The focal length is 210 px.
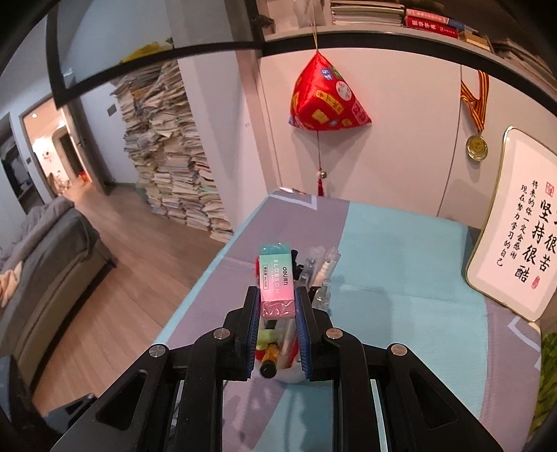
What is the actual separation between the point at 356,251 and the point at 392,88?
0.394m

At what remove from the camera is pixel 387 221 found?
0.340 meters

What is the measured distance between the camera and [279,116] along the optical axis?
544mm

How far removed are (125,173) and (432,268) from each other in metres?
2.923

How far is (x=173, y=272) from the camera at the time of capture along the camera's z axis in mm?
1057

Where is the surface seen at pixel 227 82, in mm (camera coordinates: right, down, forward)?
(-134, -425, 462)

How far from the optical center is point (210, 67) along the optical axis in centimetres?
43.9

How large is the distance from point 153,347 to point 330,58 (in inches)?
22.79

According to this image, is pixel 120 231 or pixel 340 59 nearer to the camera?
pixel 340 59

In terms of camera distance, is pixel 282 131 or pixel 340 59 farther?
pixel 282 131

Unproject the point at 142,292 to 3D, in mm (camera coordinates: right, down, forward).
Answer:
(-734, 300, 977)

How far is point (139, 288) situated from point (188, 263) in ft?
1.113

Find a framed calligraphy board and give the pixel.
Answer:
(519, 236)

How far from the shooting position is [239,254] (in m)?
0.342

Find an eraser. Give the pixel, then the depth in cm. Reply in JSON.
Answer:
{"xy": [275, 278], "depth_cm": 12.7}

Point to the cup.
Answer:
(291,374)

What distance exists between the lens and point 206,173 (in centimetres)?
93.2

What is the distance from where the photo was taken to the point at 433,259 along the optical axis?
0.265m

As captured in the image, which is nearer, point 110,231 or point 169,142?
point 169,142

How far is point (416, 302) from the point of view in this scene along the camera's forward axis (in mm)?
227
